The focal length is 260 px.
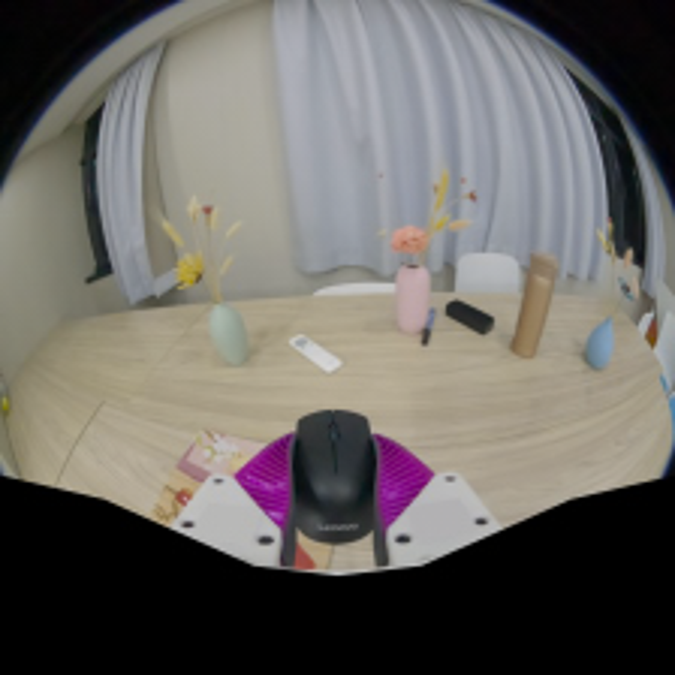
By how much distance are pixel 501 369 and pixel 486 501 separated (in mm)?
279

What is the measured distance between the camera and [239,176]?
3.033 feet

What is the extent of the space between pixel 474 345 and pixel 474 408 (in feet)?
0.595

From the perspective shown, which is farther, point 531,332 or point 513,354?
point 513,354

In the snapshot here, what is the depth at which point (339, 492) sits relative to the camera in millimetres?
99

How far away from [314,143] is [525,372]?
3.295 ft

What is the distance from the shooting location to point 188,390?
469 mm

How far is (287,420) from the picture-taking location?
0.398 meters

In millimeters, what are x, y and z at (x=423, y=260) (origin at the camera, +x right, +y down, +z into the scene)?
(356, -317, 1030)

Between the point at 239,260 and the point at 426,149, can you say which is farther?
the point at 239,260

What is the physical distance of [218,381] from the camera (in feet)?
1.598

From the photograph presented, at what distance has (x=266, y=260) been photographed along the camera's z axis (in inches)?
44.82

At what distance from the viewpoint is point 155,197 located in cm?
89.3

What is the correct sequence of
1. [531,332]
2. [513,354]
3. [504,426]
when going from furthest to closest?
1. [513,354]
2. [531,332]
3. [504,426]

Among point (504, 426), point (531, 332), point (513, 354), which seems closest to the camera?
point (504, 426)

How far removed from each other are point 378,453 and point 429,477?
1.18 inches

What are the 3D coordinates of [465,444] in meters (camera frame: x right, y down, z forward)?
(0.183, 0.155, 0.324)

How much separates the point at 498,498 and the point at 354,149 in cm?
110.2

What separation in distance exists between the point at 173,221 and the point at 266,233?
527 mm

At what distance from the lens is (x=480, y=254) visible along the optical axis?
1.003m

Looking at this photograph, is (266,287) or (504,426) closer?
(504,426)

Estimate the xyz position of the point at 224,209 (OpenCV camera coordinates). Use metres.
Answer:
(-0.510, -0.571, 1.008)

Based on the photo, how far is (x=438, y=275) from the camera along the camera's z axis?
113.7 cm
